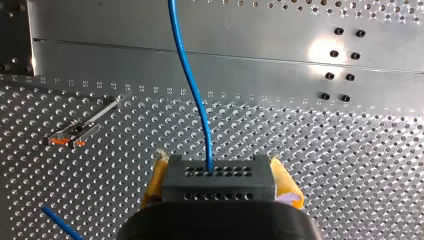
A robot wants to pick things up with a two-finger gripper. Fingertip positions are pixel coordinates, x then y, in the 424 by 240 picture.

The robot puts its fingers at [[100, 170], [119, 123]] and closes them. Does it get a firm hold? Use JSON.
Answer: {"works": false, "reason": "misses"}

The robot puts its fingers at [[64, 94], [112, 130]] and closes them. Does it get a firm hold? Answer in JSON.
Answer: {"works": false, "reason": "misses"}

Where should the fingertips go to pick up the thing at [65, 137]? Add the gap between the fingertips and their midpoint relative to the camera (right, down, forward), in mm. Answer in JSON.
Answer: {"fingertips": [[70, 108], [76, 156]], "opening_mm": 54, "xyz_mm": [-147, 5, 318]}

